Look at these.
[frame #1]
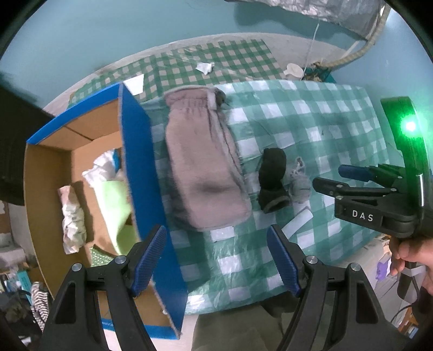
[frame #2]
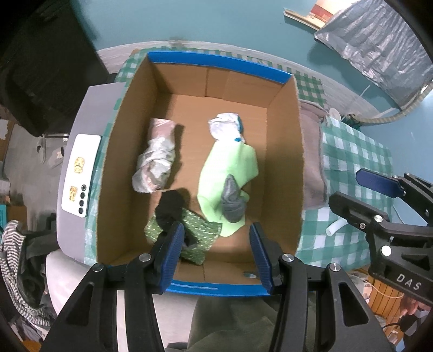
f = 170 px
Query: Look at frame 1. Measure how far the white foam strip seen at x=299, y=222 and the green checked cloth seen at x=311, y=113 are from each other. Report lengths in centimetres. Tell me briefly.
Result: About 20.9 cm, straight-line.
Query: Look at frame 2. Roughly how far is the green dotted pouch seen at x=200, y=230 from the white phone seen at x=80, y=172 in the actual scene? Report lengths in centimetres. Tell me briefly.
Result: roughly 25.7 cm
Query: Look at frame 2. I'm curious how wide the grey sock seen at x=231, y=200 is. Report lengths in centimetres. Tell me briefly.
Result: Probably around 3.6 cm.
